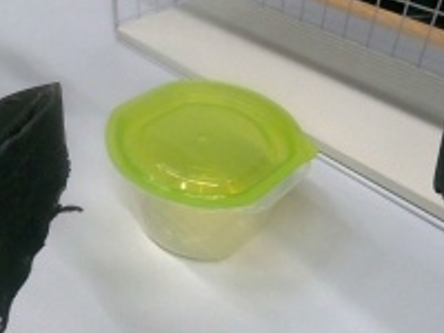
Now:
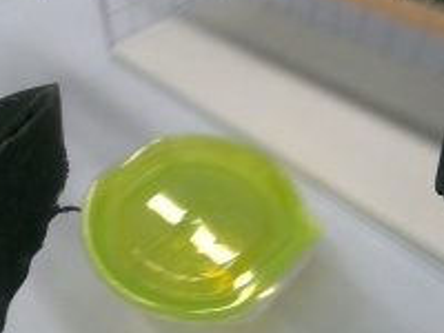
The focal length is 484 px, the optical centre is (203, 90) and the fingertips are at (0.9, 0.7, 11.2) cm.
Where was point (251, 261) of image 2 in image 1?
[256, 172]
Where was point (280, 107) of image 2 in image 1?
[274, 81]
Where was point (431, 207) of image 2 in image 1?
[412, 165]
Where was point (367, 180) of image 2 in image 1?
[353, 140]
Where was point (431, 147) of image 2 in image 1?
[408, 118]
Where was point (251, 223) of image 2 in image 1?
[255, 147]
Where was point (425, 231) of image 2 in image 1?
[402, 179]
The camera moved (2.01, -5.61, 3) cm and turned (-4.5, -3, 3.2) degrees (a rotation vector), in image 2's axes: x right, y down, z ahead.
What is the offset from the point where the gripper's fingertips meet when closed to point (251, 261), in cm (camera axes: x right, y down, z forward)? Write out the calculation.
In image 1: (256, 172)
Lens distortion: small
Corrected for the turn = (256, 172) rotated by (4.5, 3, -3.2) degrees = (285, 130)
Parallax in y = 130 - 261 = -131 px
Pixels from centre = 130 - 90 = 40 px
Depth = (focal length * move down - pixels from centre * move ahead) / parallax = (484 * (-5.61) - 40 * 3) / (-131) = (-2715.24 - 120) / (-131) = -2835.24 / (-131) = 21.6 cm
Right of the camera = (x - centre x) * depth / focal length = (251 - 203) * 21.6 / 484 = 2.1 cm
Down from the camera = (y - centre y) * depth / focal length = (261 - 90) * 21.6 / 484 = 7.6 cm
From the fingertips = (right, down, depth) - fingertips = (2.1, 7.6, 21.6) - (0.9, 0.7, 11.2) = (1.2, 6.9, 10.4) cm
Between the fingers? no
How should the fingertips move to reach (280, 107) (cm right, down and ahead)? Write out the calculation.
In image 1: (274, 81)
Lens distortion: small
Corrected for the turn = (274, 81) rotated by (4.5, 3, -3.2) degrees = (299, 38)
Parallax in y = 38 - 107 = -69 px
Pixels from centre = 38 - 90 = -52 px
Depth = (focal length * move down - pixels from centre * move ahead) / parallax = (484 * (-5.61) - (-52) * 3) / (-69) = (-2715.24 - (-156)) / (-69) = -2559.24 / (-69) = 37.1 cm
Right of the camera = (x - centre x) * depth / focal length = (280 - 203) * 37.1 / 484 = 5.9 cm
Down from the camera = (y - centre y) * depth / focal length = (107 - 90) * 37.1 / 484 = 1.3 cm
From the fingertips = (right, down, depth) - fingertips = (5.9, 1.3, 37.1) - (0.9, 0.7, 11.2) = (5.0, 0.6, 25.9) cm
Between the fingers? no
